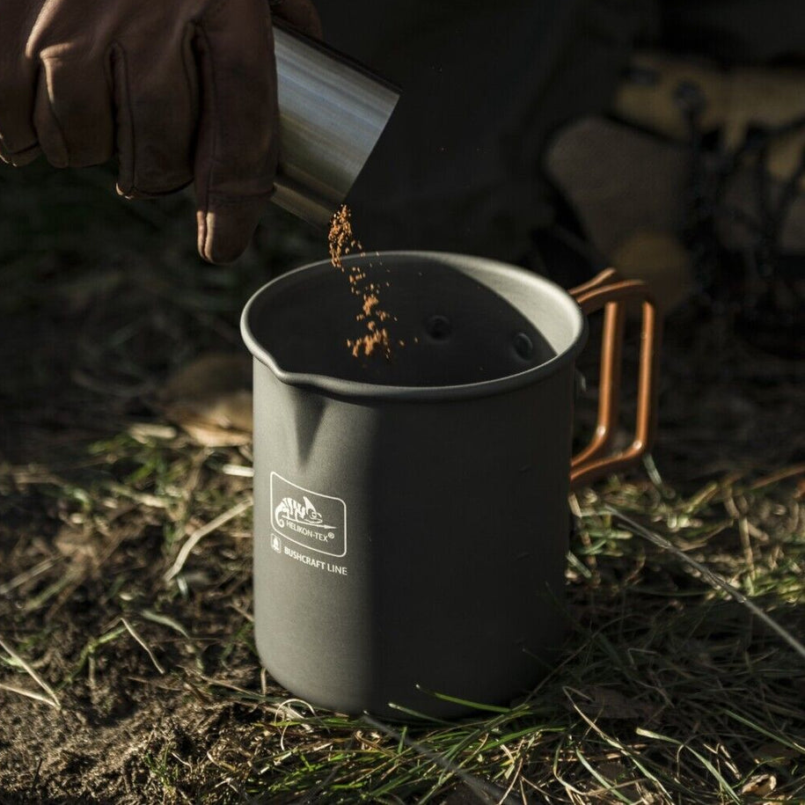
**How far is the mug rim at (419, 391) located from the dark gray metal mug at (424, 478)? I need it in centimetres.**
2.9

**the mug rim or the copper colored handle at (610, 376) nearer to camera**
mug rim

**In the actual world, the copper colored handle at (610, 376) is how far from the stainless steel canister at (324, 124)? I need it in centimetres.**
14.6

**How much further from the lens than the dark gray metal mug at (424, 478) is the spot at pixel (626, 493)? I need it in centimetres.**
16.8

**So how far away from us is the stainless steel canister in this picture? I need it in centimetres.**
62.1

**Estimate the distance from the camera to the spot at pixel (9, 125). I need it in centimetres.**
61.9

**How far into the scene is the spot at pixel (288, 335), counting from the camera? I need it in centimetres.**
68.2

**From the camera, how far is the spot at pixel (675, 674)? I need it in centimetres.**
69.1

